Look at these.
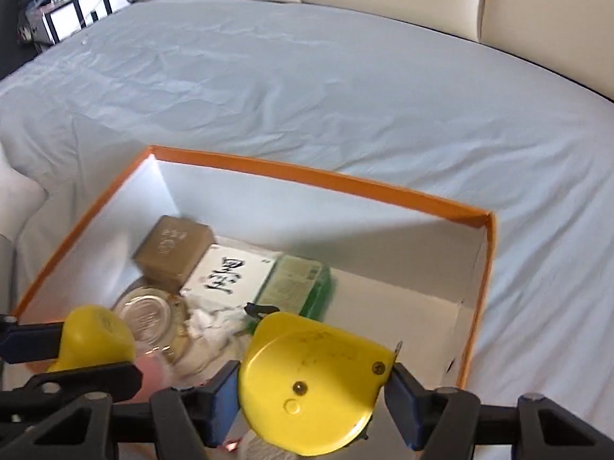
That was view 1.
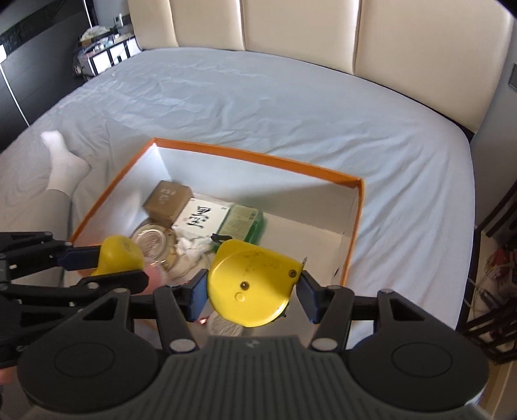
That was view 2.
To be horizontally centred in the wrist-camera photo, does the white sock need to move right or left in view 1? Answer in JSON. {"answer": "right"}
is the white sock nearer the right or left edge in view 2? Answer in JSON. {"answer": "left"}
